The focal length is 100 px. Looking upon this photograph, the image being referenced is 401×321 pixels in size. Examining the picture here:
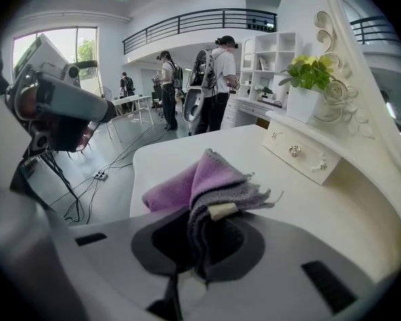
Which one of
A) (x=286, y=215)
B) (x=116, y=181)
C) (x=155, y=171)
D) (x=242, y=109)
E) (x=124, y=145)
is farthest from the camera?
(x=124, y=145)

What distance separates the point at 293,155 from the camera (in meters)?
0.168

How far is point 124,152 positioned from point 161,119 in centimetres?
168.6

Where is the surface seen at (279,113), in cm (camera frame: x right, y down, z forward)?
(18.4, -10.8, 19.0)

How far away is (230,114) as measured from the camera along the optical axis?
1.656 metres

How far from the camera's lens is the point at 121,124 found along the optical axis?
8.390 ft

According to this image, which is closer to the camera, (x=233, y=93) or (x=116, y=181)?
(x=116, y=181)

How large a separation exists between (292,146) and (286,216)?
0.458 ft

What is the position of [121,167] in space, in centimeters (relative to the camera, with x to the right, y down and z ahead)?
(-111.1, 11.3, 122.9)

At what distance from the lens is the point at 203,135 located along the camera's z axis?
28.9cm

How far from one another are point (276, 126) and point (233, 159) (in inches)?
5.10

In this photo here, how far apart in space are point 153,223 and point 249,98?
2255 mm

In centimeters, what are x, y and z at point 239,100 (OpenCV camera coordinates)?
(61.6, -93.6, 139.2)

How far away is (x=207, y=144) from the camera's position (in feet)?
0.818

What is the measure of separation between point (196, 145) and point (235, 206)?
189 mm

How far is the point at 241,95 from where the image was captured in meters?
1.724

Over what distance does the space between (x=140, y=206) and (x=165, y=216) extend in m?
0.072

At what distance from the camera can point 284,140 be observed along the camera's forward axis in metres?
0.185

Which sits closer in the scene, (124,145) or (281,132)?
(281,132)

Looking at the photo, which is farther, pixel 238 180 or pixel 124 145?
pixel 124 145

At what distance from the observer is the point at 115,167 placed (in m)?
1.217

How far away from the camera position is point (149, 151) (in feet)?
0.721

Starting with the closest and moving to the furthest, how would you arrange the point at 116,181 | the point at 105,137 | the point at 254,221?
the point at 254,221
the point at 116,181
the point at 105,137
